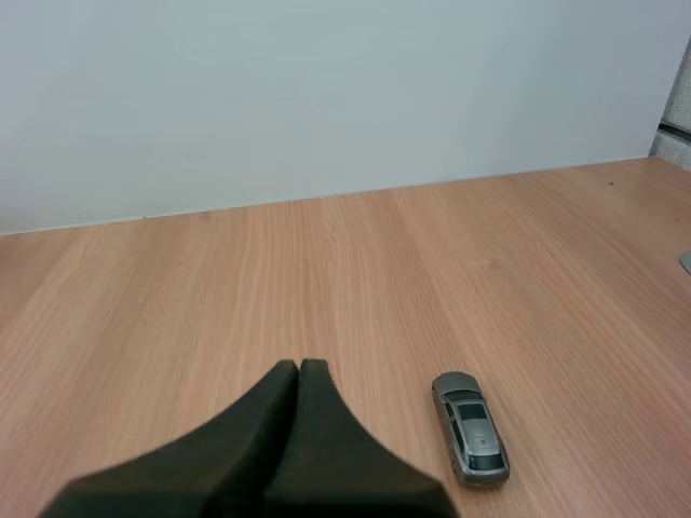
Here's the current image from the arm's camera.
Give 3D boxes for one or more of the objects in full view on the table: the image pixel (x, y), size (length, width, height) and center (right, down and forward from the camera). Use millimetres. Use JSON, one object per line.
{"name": "gray toy car", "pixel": [478, 457], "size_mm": [64, 27, 22], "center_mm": [66, 92, 227]}

